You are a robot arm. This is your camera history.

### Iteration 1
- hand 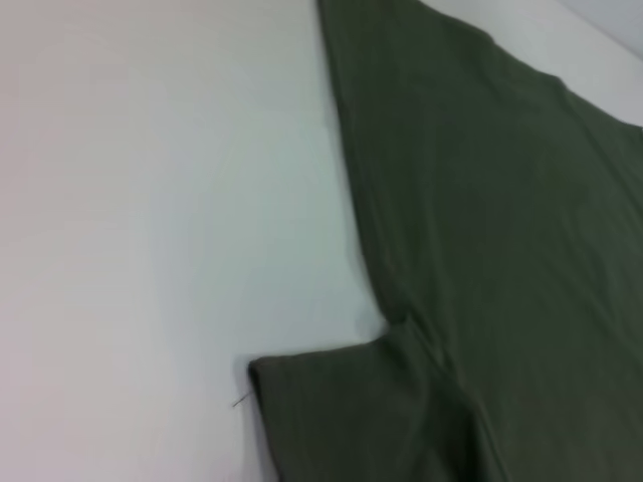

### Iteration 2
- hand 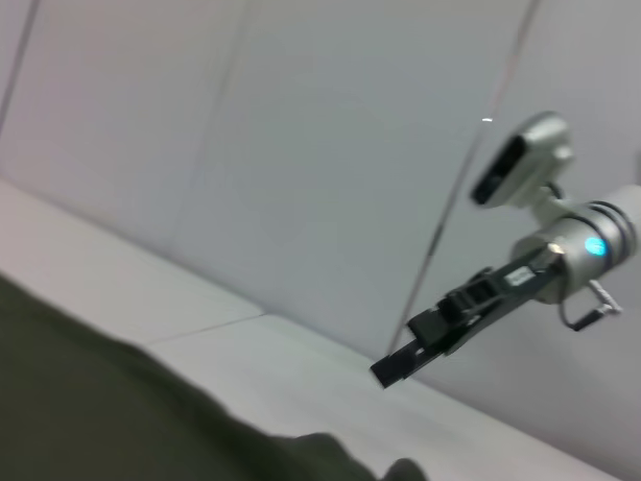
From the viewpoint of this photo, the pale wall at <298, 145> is 34.7 inches away.
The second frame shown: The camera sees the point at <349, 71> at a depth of 33.6 inches.
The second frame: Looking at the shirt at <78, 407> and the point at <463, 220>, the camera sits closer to the shirt at <78, 407>.
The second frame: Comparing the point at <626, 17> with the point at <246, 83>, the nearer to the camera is the point at <626, 17>.
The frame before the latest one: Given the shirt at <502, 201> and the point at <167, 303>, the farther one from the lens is the shirt at <502, 201>.
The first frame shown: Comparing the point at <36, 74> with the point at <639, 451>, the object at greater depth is the point at <639, 451>.
